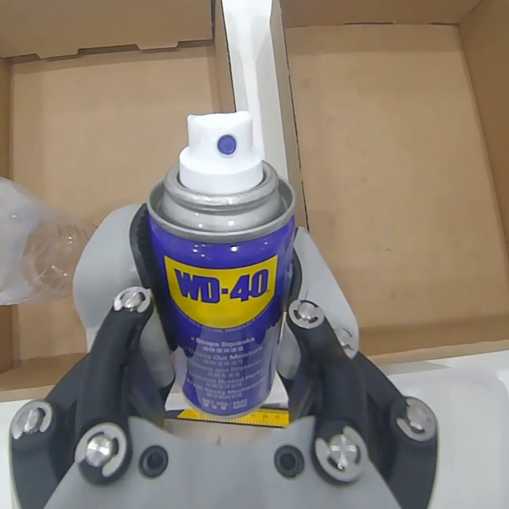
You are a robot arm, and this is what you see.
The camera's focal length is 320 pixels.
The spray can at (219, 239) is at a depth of 9 cm.
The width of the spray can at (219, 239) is 4 cm.
